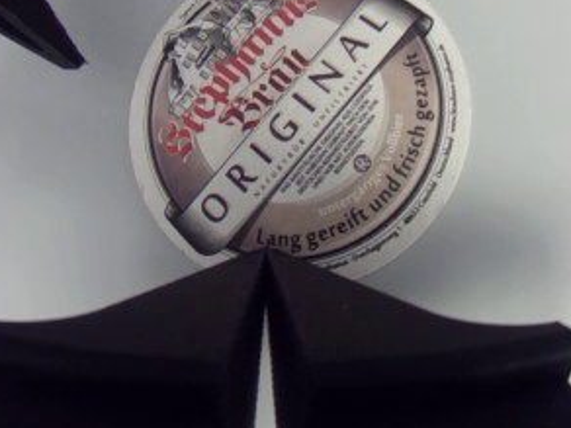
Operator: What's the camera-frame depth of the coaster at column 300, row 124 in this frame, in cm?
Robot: 12.1 cm.
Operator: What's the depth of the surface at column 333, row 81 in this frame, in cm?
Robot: 11.9 cm.
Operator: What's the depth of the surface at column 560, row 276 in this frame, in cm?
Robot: 10.0 cm.
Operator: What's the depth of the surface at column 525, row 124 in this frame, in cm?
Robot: 10.5 cm.
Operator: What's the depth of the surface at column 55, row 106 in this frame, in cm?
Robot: 14.7 cm.
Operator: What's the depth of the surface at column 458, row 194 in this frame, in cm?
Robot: 10.9 cm.
